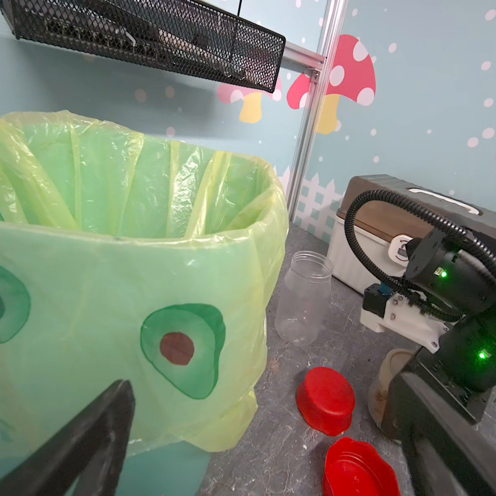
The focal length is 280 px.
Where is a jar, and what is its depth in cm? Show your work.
Position in the image: (304, 296)
Endpoints: (293, 343), (316, 253)
Apparent size = √((316 − 293)² + (343 − 253)²) = 93 px
Actual size ≈ 13.6 cm
Distance = focal length × actual size / apparent size = 280 × 13.6 / 93 = 40.9 cm
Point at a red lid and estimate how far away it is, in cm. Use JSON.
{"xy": [324, 397], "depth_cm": 33.5}
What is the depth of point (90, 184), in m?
0.271
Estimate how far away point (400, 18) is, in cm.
63.0
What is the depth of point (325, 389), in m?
0.344
